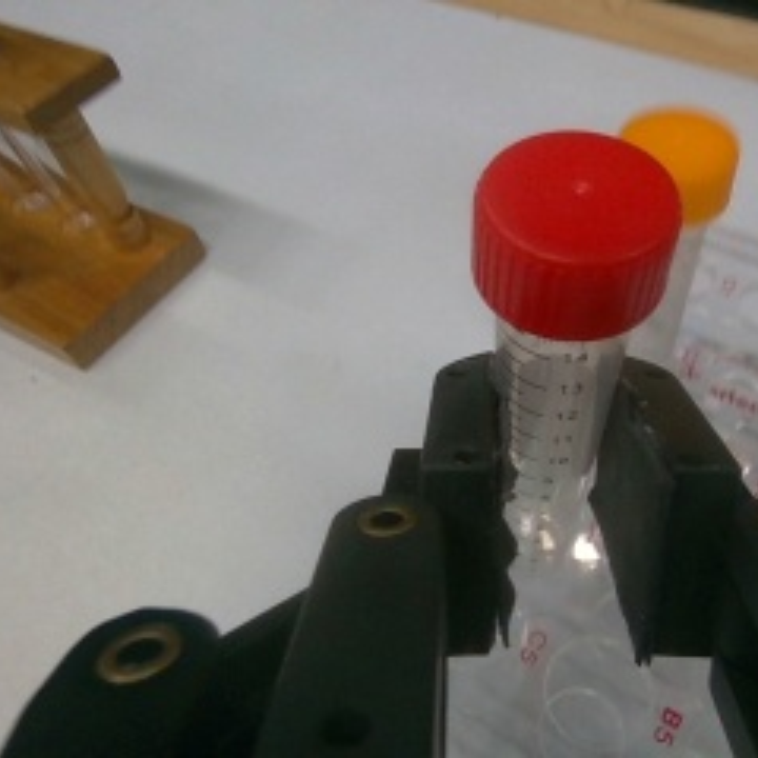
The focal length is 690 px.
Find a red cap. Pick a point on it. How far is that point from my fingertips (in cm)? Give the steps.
Where the fingertips would meet: pixel (536, 418), depth: about 11.2 cm
Red cap: pixel (579, 216), depth: about 5.4 cm
Forward = object depth - fingertip depth = 5.4 - 11.2 = -5.8 cm
Right of the fingertips: about -0.1 cm
Down from the fingertips: about -1.9 cm
Distance = sqrt(forward^2 + right^2 + down^2) = sqrt((-5.8)^2 + (-0.1)^2 + (-1.9)^2) = 6.1 cm
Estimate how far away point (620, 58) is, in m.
0.357
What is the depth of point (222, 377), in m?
0.242
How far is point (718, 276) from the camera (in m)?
0.166
